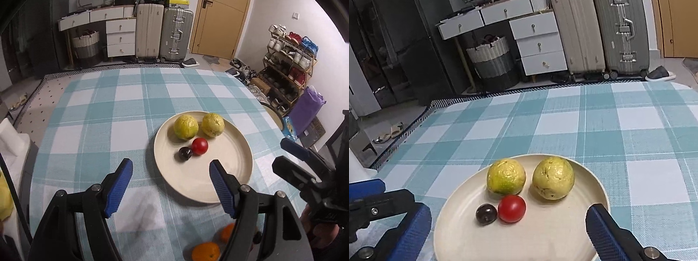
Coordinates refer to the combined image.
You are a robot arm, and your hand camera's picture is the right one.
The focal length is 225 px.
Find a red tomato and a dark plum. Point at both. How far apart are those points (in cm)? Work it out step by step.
Red tomato: pixel (511, 209), depth ≈ 24.0 cm
Dark plum: pixel (486, 213), depth ≈ 25.0 cm
Difference across the image ≈ 3.1 cm
Depth difference = 25.0 − 24.0 = 1.0 cm
Total distance = √(difference across the image² + depth difference²) = √(3.1² + 1.0²) = 3.3 cm
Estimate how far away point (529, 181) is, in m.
0.29
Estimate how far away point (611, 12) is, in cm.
118.5
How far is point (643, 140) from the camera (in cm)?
29.5
